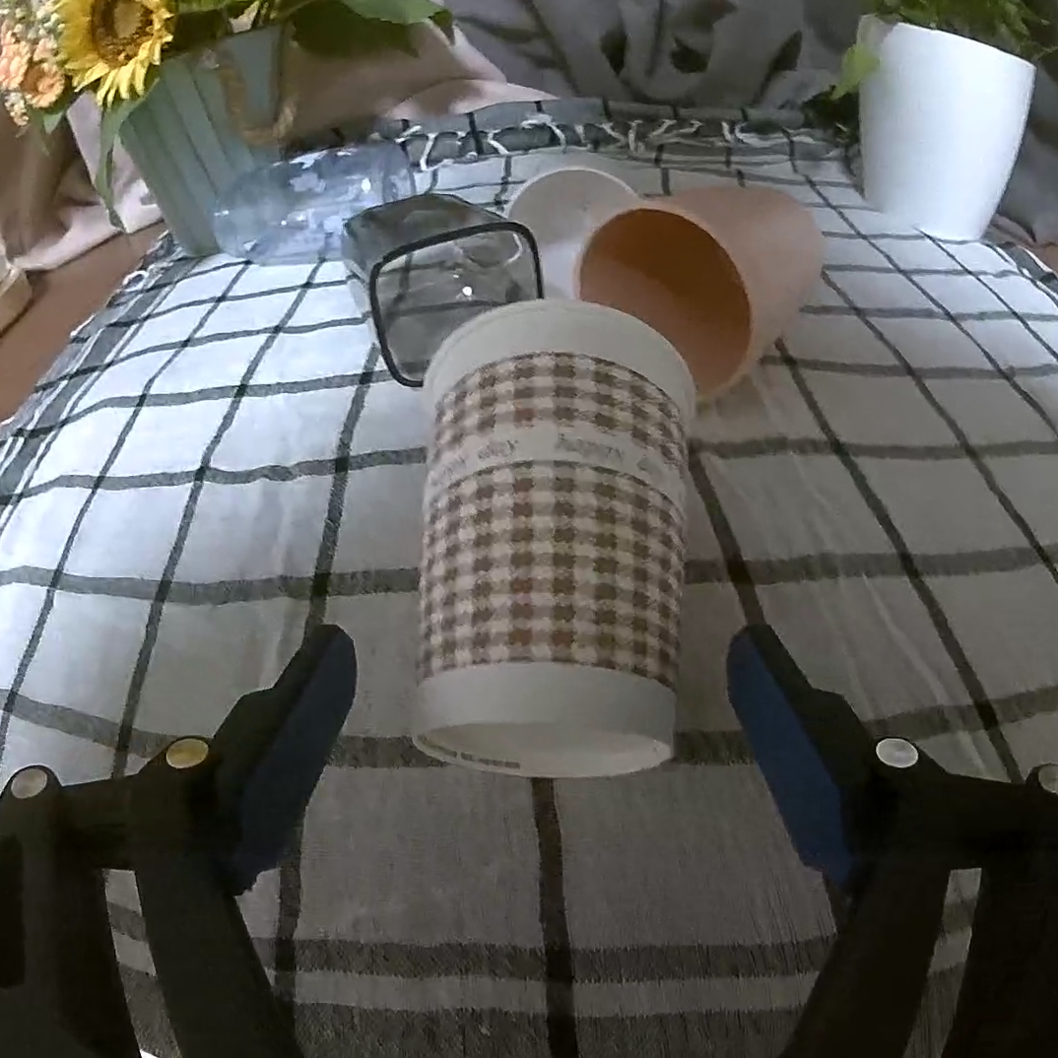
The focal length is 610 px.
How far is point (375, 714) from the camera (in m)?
0.14
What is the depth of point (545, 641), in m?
0.10
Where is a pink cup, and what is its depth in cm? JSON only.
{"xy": [735, 233], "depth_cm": 18.1}
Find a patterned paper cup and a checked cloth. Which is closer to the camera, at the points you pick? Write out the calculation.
Patterned paper cup: pixel (560, 407), depth ≈ 12.3 cm
Checked cloth: pixel (949, 483), depth ≈ 18.0 cm
Compare the depths: 12.3 < 18.0
Closer to the camera: patterned paper cup
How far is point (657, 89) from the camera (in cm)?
46.8
